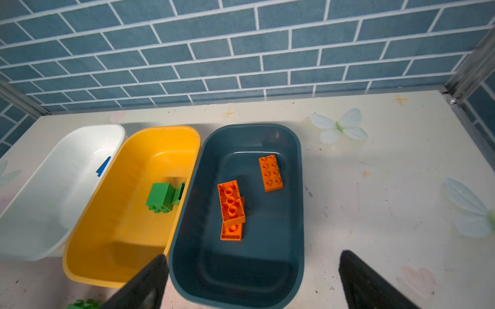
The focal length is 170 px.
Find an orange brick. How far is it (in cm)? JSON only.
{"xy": [270, 173], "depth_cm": 31.3}
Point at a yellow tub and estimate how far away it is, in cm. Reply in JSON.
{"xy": [121, 234], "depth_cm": 30.8}
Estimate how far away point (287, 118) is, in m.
0.39
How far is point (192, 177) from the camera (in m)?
0.27
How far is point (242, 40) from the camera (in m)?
0.36
